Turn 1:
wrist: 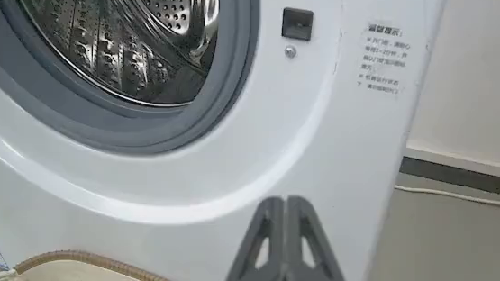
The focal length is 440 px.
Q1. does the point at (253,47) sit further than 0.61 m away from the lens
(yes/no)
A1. No

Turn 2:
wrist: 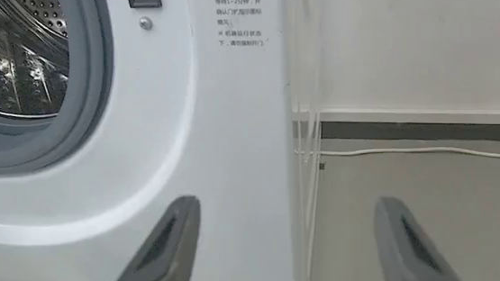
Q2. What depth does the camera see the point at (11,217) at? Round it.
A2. Around 0.47 m

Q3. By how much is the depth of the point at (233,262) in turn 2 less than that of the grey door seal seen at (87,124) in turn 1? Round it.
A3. 0.06 m

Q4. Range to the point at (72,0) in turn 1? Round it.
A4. Around 0.58 m

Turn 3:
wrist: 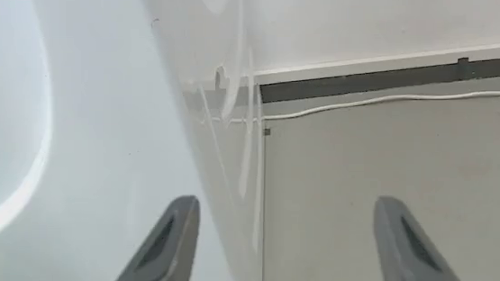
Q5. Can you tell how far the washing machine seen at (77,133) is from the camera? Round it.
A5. Around 0.30 m

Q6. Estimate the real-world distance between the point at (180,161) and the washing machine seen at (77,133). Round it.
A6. Around 0.07 m

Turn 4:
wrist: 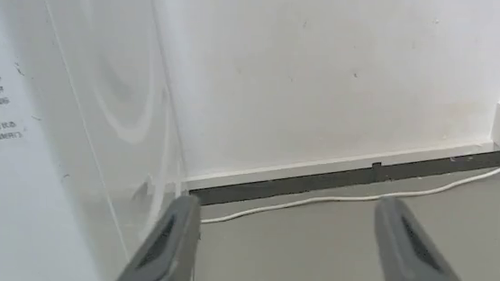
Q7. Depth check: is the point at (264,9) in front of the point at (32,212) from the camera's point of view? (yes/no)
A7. No

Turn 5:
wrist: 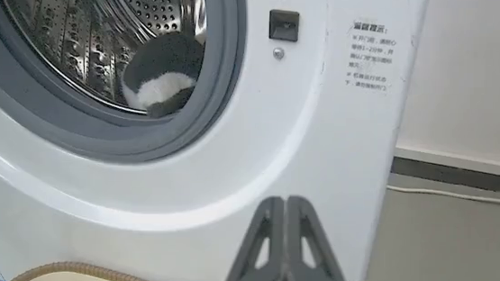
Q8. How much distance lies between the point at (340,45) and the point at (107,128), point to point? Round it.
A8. Around 0.30 m

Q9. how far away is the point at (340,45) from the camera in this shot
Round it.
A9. Around 0.31 m

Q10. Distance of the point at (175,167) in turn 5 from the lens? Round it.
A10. Around 0.45 m

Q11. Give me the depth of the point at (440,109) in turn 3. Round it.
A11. Around 0.80 m

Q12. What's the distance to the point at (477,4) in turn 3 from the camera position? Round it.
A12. Around 0.77 m

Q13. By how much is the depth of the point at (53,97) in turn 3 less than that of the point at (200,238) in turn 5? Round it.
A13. 0.18 m

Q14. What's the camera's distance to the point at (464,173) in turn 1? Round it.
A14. Around 0.89 m

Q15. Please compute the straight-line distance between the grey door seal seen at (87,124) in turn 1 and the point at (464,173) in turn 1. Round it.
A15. Around 0.74 m

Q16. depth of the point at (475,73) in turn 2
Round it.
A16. Around 0.82 m

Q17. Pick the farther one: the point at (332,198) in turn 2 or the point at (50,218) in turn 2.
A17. The point at (332,198) in turn 2

